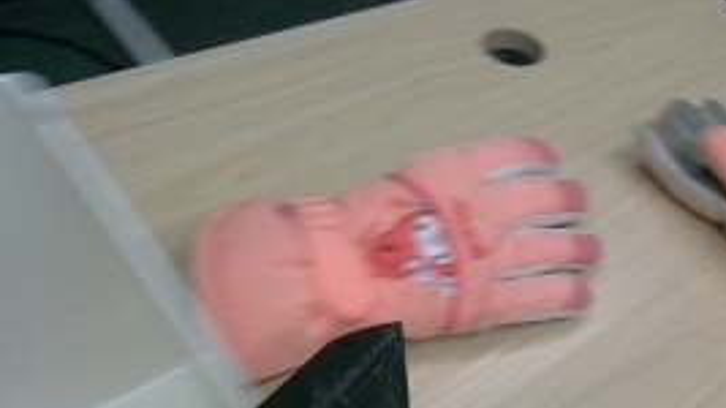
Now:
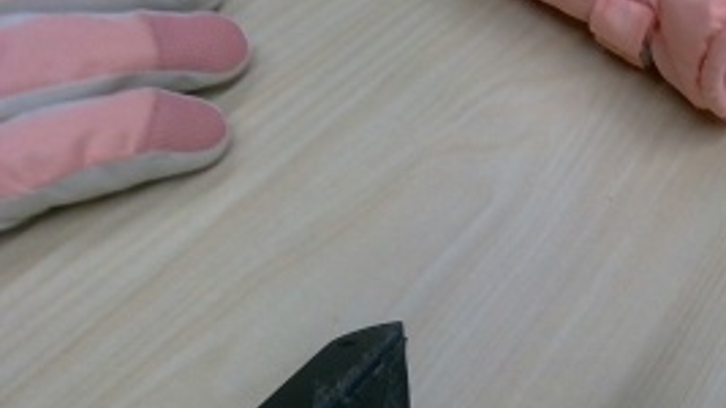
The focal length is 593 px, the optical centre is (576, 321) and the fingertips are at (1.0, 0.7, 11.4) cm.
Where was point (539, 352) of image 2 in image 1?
out of view
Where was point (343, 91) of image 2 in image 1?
[643, 286]
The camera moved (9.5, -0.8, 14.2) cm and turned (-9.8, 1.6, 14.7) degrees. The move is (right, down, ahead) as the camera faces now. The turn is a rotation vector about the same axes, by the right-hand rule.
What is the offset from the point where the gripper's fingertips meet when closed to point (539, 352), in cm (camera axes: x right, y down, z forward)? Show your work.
Match in image 1: out of view, so can't triangulate
Depth ≈ 16.7 cm
Right of the camera = (x - centre x) · depth / focal length = (539 - 576) · 16.7 / 593 = -1.0 cm
Down from the camera = (y - centre y) · depth / focal length = (352 - 321) · 16.7 / 593 = 0.9 cm
Offset = (right, down, depth) - fingertips = (-1.0, 0.9, 16.7) - (1.0, 0.7, 11.4) = (-2.0, 0.2, 5.3) cm
Between the fingers? no
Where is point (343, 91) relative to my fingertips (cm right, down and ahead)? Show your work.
Match in image 1: (643, 286)
Lens distortion: small
Without the rotation = (643, 286) rotated by (9.8, -1.6, -14.7) degrees = (603, 169)
Shift in x = 603 - 343 = 260 px
Pixels from centre = 603 - 576 = 27 px
Depth = (focal length · move right - pixels from centre · move ahead) / shift = (593 · 9.5 - 27 · 14.2) / 260 = (5633.5 - 383.4) / 260 = 5250.1 / 260 = 20.2 cm
Right of the camera = (x - centre x) · depth / focal length = (343 - 576) · 20.2 / 593 = -7.9 cm
Down from the camera = (y - centre y) · depth / focal length = (91 - 321) · 20.2 / 593 = -7.8 cm
Offset = (right, down, depth) - fingertips = (-7.9, -7.8, 20.2) - (1.0, 0.7, 11.4) = (-8.9, -8.5, 8.8) cm
Between the fingers? no
